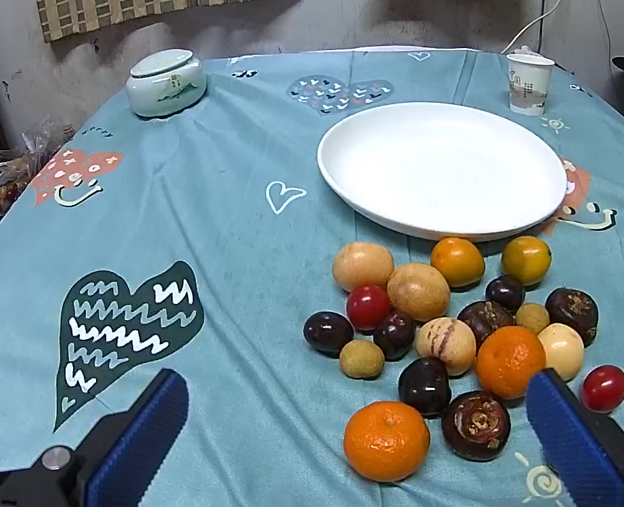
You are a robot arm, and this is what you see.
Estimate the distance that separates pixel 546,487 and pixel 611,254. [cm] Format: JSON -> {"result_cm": 23.1}
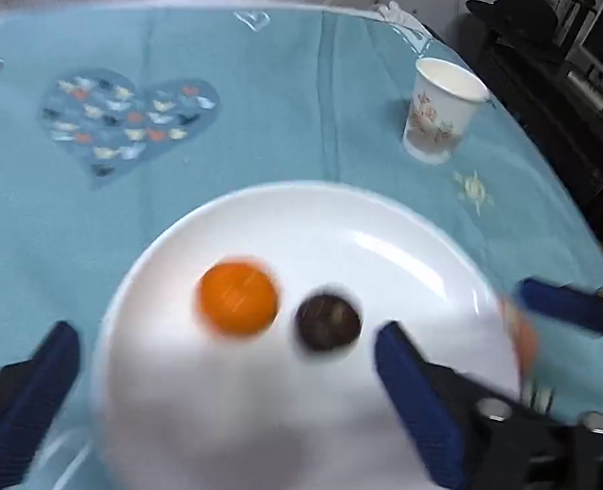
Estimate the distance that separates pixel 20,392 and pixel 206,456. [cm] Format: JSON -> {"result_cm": 14.7}
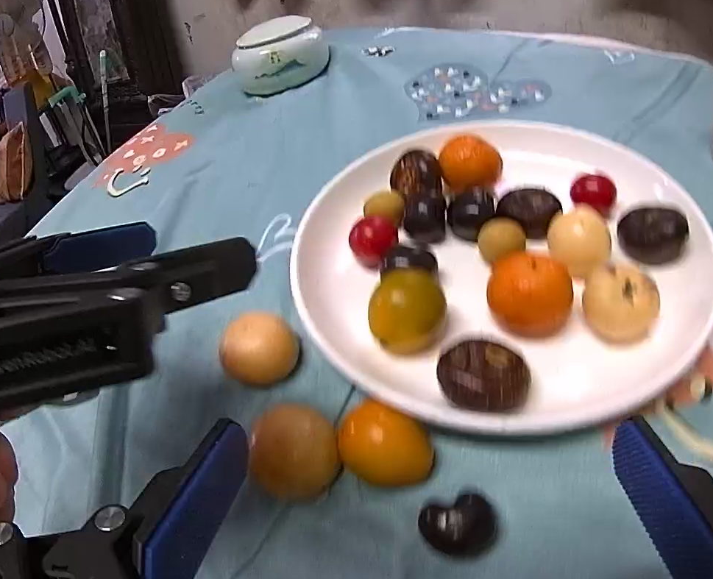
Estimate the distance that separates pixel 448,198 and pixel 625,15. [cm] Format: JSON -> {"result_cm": 92.1}
